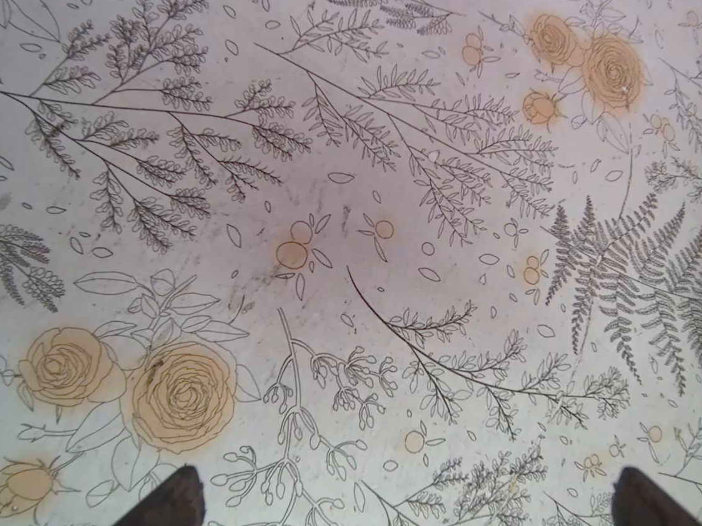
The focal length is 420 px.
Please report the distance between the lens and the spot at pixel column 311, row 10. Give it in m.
0.197 m.
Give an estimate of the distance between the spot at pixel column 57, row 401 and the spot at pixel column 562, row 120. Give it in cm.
25.3 cm.
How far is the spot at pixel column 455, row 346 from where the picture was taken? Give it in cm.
19.5 cm.
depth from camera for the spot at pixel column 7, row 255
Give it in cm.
17.4 cm.
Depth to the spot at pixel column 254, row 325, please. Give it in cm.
18.3 cm.
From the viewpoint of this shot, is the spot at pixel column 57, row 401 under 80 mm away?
No.
